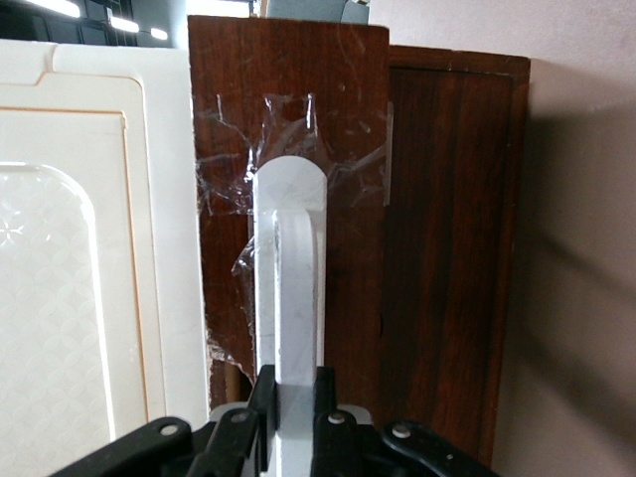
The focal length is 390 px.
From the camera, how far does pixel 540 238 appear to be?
241 millimetres

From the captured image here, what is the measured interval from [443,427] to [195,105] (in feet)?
0.899

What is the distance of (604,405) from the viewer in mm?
201

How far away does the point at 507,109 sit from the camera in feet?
0.793

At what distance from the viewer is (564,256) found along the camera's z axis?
222 mm

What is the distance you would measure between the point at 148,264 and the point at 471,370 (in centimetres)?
23.4

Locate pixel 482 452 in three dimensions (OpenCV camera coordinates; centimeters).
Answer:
(12.6, 16.2, 29.8)

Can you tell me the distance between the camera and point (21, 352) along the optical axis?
235mm

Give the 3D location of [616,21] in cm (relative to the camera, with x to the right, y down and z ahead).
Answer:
(14.3, -10.8, 18.7)

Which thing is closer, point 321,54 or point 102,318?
point 321,54

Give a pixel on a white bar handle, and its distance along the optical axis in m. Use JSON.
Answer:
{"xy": [290, 288], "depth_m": 0.134}

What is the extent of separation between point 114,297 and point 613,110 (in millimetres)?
293

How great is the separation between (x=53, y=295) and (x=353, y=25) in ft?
0.741

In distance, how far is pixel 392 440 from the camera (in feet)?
0.342

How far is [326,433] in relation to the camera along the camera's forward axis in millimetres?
108

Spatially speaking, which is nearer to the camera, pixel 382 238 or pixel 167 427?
pixel 167 427

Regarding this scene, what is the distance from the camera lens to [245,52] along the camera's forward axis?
149mm
